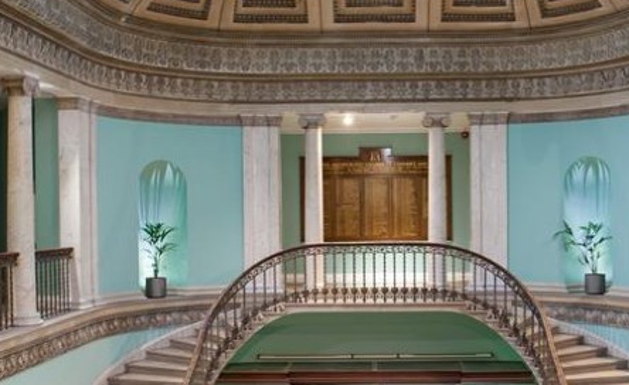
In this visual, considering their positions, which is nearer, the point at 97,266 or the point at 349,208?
the point at 97,266

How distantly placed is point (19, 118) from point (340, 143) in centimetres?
734

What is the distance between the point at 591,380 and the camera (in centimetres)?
1023

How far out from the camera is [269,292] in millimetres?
12654

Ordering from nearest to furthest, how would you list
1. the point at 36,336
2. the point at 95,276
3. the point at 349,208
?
the point at 36,336, the point at 95,276, the point at 349,208

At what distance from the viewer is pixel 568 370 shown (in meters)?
10.5

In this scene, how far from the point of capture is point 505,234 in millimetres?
12684

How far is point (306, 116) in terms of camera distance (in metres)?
13.2

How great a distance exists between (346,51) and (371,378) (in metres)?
5.89

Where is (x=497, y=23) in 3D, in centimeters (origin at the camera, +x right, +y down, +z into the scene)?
(330, -303, 1272)

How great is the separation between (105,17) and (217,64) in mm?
2135

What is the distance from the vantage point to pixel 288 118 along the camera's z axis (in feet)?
44.7

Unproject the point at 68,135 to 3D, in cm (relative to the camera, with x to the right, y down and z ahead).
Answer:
(-375, -86, 1133)

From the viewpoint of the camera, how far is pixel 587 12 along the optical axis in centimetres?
1205

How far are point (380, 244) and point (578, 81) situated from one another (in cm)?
458

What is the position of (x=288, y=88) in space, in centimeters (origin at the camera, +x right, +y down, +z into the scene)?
(-45, -188, 1317)

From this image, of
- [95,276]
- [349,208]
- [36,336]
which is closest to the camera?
[36,336]

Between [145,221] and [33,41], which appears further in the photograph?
[145,221]

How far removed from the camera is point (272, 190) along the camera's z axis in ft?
42.9

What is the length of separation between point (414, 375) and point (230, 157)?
513cm

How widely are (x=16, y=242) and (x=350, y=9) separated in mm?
6909

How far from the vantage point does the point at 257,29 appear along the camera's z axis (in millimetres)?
13070
